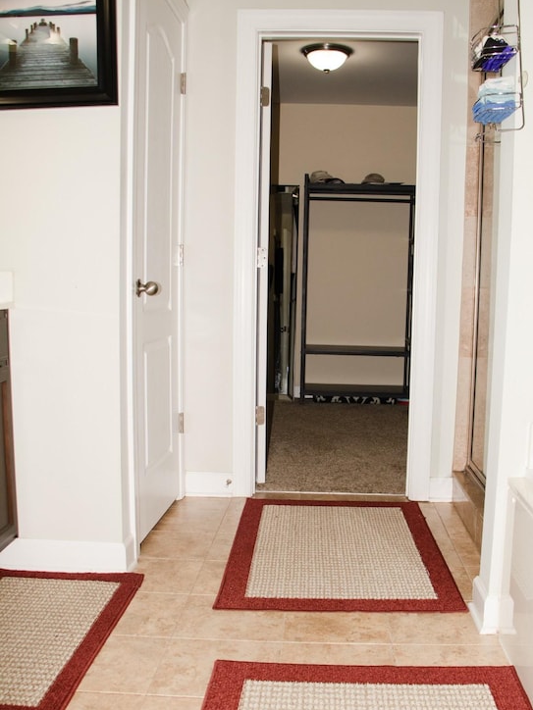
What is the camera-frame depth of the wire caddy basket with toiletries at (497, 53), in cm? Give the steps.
Opposite edges: (473, 52), (516, 52)
Actual size parallel to the image plane ≈ 11.9 cm
Size in pixels = 516 − 473 = 43 px
Focal length ≈ 650 px
Distance = focal length × actual size / size in pixels = 650 × 11.9 / 43 = 179.9 cm
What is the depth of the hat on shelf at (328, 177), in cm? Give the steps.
Opposite edges: (309, 180), (344, 181)
Actual size parallel to the image plane ≈ 29.0 cm
Size in pixels = √((344 − 309)² + (181 − 180)²) = 35 px
Distance = focal length × actual size / size in pixels = 650 × 29.0 / 35 = 538.6 cm
